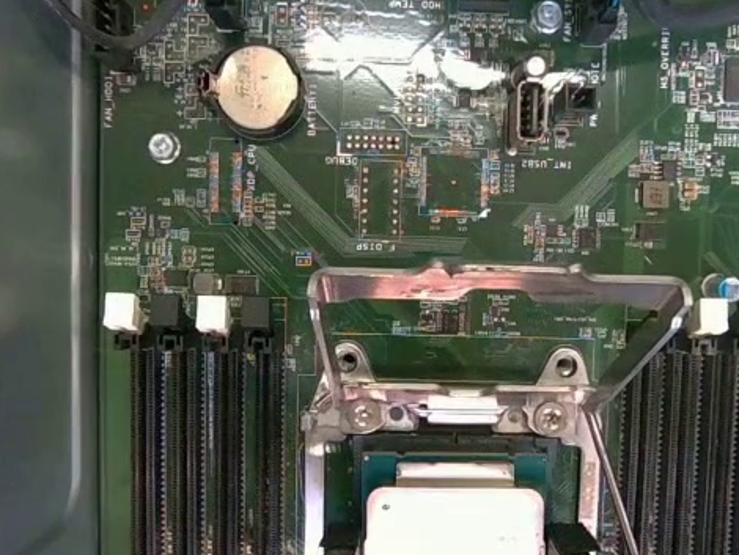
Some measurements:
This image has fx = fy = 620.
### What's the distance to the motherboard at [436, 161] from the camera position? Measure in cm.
15.9

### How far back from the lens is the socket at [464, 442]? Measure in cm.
15.3

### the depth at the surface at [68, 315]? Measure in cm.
15.5

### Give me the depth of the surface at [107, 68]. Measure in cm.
16.2

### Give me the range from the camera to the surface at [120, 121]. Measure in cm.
16.2

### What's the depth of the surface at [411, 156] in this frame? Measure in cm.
15.9

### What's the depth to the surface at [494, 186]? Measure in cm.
15.8

